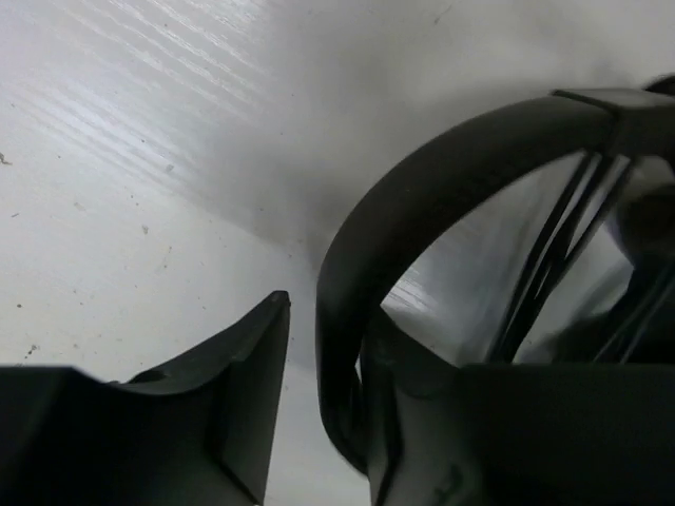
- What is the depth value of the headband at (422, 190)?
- roughly 4.0 inches
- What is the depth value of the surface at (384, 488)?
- roughly 3.2 inches
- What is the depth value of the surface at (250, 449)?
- roughly 3.6 inches
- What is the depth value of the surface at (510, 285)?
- roughly 7.0 inches
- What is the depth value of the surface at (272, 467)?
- roughly 9.4 inches
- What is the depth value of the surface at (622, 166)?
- roughly 5.8 inches
